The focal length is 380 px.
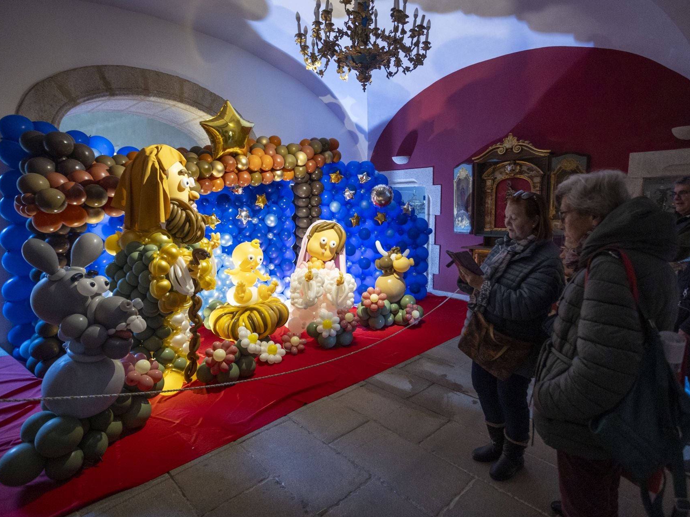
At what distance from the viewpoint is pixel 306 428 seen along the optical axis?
287 cm

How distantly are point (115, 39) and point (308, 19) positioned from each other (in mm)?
2524

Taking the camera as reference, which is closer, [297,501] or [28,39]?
[297,501]

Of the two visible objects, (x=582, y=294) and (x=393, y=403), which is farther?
(x=393, y=403)

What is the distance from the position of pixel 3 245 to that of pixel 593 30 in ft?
22.5

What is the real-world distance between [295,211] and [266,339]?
2.08 meters

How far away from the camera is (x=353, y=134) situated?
801cm

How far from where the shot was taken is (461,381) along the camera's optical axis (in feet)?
11.9

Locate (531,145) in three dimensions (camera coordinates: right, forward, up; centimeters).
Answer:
(278, 553, 168)

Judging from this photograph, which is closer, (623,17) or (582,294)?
(582,294)

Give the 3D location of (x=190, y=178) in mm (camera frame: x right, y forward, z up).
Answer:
(-1376, 3372, 711)

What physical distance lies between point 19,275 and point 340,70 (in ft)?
12.4

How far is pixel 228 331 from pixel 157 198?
5.39 ft

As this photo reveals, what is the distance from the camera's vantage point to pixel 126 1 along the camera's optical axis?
4.73 meters

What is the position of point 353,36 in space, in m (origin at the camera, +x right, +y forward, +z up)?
(0.09, 3.82, 2.27)

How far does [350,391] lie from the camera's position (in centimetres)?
346

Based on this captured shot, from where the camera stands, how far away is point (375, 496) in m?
2.18

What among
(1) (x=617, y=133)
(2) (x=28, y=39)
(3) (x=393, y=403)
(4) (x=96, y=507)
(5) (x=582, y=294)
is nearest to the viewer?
(5) (x=582, y=294)

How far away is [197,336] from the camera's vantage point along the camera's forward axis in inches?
135

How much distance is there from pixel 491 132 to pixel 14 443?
6.74 metres

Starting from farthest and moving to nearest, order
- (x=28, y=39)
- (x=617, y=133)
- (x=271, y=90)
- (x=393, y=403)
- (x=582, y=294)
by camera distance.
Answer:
(x=271, y=90) → (x=617, y=133) → (x=28, y=39) → (x=393, y=403) → (x=582, y=294)

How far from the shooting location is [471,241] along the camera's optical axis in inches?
255

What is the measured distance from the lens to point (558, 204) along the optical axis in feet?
5.15
